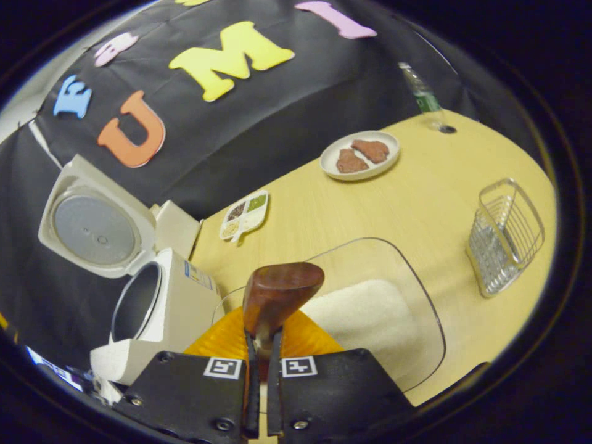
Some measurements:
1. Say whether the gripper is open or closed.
The gripper is closed around a dark reddish-brown object.
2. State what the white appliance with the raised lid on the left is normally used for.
Cooking rice
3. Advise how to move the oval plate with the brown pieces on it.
Keep the plate level so the brown pieces don't slide off.
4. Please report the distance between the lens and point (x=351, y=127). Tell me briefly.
Point (x=351, y=127) is at a depth of 22.9 inches.
